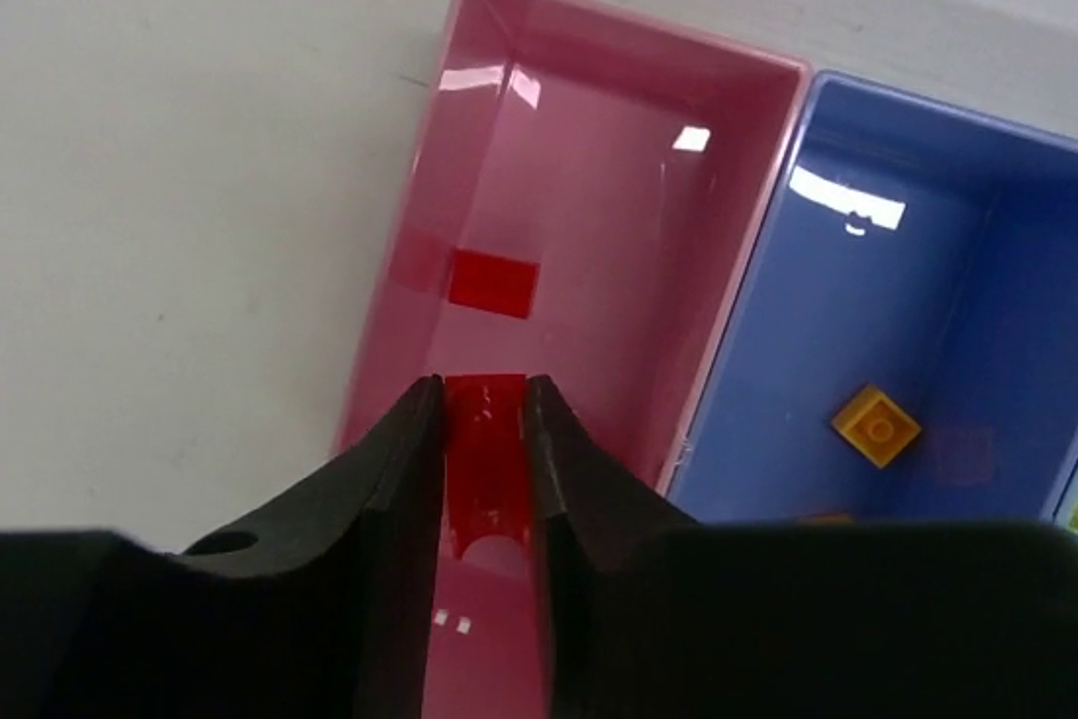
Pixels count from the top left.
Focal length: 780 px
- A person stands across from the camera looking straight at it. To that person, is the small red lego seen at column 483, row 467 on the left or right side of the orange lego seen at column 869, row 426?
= right
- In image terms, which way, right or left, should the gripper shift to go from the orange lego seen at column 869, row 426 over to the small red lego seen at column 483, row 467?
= left
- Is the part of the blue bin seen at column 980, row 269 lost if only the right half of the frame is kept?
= no
